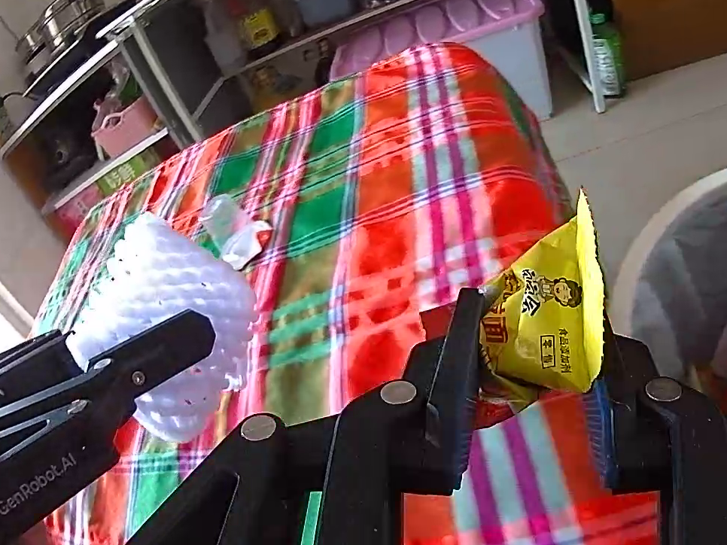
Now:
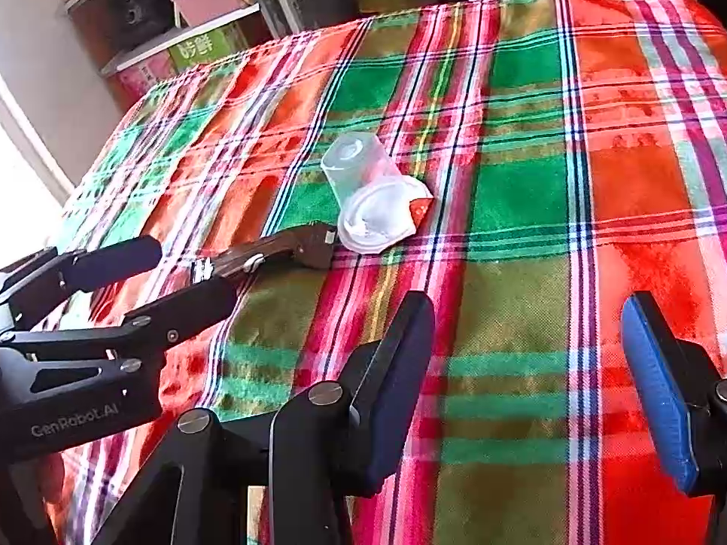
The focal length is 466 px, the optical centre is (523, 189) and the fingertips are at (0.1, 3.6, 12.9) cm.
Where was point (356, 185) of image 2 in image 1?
[229, 234]
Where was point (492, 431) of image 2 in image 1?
[293, 344]
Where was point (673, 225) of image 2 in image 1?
[401, 206]
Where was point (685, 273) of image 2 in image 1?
[403, 231]
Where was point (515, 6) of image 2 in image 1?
[330, 91]
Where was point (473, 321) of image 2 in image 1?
[288, 289]
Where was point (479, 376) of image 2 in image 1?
[286, 316]
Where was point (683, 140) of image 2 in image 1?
[419, 153]
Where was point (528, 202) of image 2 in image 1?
[322, 216]
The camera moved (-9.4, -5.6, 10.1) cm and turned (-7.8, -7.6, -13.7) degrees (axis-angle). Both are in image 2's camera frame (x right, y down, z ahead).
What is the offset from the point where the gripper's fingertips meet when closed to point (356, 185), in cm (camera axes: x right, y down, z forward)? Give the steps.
In image 1: (229, 234)
Lens distortion: too large to triangulate
Depth ≈ 19.2 cm
Right of the camera ≈ -7.2 cm
Down from the camera ≈ -0.2 cm
From the fingertips = (right, down, depth) - fingertips = (-7.2, -0.2, 19.2) - (0.1, 3.6, 12.9) = (-7.3, -3.8, 6.3) cm
Between the fingers? no
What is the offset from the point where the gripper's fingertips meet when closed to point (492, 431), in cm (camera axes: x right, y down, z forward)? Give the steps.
In image 1: (293, 344)
Lens distortion: large, but it mostly cancels out here
Corrected for the turn = (293, 344) rotated by (7.8, 7.6, 13.7) degrees = (350, 224)
Shift in y = 224 - 431 = -207 px
Pixels from centre = 224 - 189 = 35 px
Depth = (focal length * move down - pixels from centre * move ahead) / shift = (466 * (-5.6) - 35 * 10.1) / (-207) = (-2609.6 - 353.5) / (-207) = -2963.1 / (-207) = 14.3 cm
Right of the camera ≈ -1.1 cm
Down from the camera ≈ 8.3 cm
From the fingertips = (right, down, depth) - fingertips = (-1.1, 8.3, 14.3) - (0.1, 3.6, 12.9) = (-1.2, 4.7, 1.4) cm
Between the fingers? no
